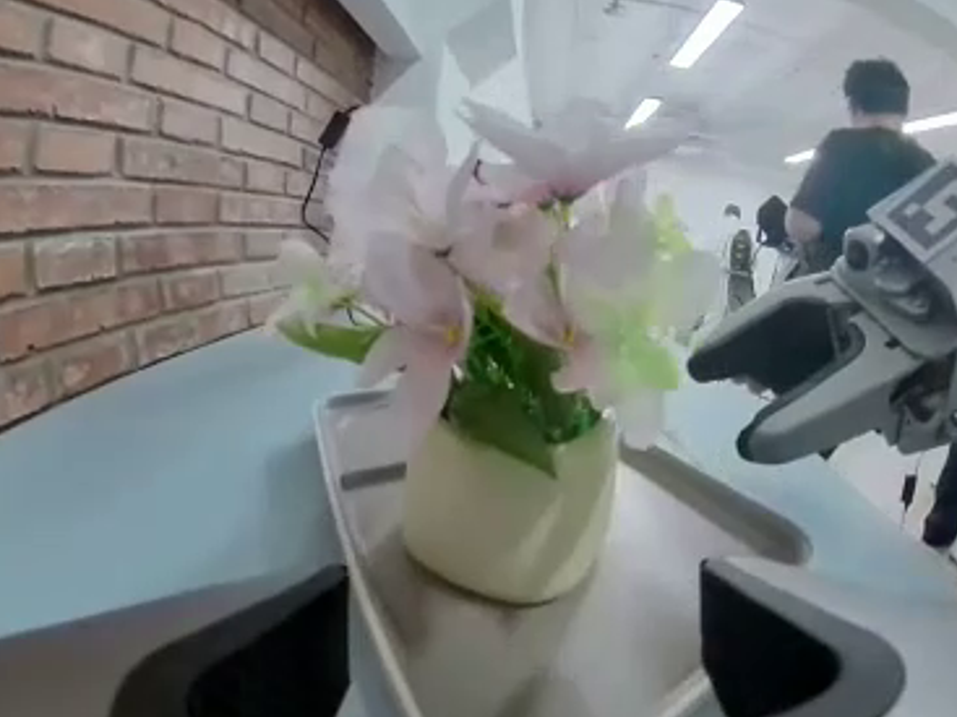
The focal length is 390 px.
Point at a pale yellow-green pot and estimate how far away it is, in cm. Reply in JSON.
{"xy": [504, 530], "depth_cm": 15.2}
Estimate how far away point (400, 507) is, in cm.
21.7
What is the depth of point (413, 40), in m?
0.75
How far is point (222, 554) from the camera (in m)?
0.17
